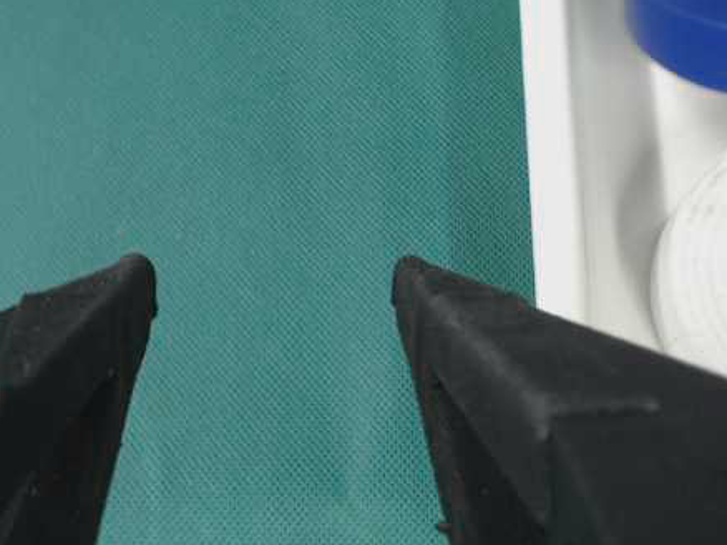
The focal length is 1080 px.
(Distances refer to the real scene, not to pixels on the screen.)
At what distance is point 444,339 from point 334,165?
0.509ft

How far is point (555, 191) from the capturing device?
9.21 inches

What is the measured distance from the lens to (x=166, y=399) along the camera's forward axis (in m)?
0.257

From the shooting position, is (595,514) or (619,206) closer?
(595,514)

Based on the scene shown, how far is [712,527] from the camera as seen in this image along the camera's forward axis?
0.081 meters

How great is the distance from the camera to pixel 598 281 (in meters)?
0.268

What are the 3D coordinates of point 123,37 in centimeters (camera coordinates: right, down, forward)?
(-6.5, -6.4, 28.9)

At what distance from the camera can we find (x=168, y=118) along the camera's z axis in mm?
282

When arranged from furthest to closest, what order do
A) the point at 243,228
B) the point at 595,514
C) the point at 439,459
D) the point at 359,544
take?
the point at 243,228
the point at 359,544
the point at 439,459
the point at 595,514

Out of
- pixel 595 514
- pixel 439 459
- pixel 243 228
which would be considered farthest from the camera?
pixel 243 228

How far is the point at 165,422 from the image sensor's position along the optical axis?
0.255 meters

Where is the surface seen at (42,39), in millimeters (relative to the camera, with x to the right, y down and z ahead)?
(-87, -64, 288)

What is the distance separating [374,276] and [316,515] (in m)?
0.060

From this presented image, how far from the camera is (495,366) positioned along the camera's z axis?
0.109m

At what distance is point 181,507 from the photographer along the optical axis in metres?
0.249

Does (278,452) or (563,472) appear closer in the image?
(563,472)

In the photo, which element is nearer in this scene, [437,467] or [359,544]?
[437,467]

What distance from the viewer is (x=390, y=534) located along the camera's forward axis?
249 mm

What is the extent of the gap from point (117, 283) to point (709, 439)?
75mm

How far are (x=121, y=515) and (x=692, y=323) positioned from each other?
0.453ft

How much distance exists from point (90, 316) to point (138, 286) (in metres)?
0.024

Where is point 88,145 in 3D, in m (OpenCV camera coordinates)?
(-0.072, -0.033, 0.278)
